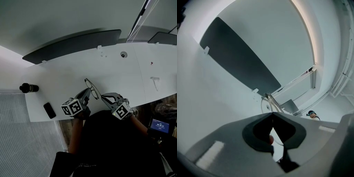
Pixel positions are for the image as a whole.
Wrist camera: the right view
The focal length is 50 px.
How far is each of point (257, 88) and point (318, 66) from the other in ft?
3.647

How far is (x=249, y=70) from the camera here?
38.6 centimetres

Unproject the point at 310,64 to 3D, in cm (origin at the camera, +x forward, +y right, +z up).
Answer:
(62.2, 73.0, 40.4)

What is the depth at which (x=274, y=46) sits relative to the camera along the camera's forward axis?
17.48 inches

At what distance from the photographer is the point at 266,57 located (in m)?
0.510

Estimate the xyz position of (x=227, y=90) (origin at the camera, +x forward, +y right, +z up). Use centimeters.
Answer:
(29.9, -24.1, -1.2)

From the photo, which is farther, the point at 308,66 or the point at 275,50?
the point at 308,66

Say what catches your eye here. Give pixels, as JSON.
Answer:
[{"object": "glasses", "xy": [267, 101]}, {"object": "person", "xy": [312, 114]}]

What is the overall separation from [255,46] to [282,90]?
0.857 m

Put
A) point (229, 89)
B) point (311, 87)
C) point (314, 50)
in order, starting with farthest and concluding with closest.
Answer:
point (311, 87) → point (314, 50) → point (229, 89)

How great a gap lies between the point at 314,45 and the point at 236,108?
1151 millimetres

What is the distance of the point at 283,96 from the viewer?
1101 mm

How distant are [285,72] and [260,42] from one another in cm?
47.2

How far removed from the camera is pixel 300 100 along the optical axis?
4.256 ft

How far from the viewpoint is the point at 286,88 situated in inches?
38.52

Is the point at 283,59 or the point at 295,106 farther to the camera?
the point at 295,106

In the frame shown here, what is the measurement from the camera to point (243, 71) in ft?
1.265

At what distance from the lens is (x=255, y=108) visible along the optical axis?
1.329 feet
